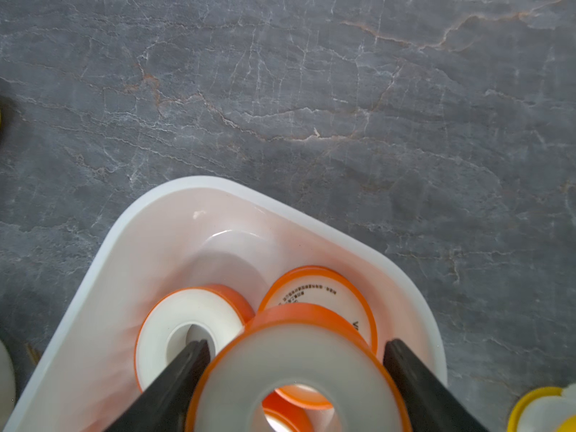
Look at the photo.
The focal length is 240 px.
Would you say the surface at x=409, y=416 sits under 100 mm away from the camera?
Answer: yes
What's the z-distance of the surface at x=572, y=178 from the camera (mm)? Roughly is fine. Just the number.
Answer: 159
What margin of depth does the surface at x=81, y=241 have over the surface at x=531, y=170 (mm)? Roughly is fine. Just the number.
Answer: 30
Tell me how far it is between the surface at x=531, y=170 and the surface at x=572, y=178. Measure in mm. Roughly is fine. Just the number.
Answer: 27
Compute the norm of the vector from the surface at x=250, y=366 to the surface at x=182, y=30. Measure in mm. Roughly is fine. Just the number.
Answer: 252
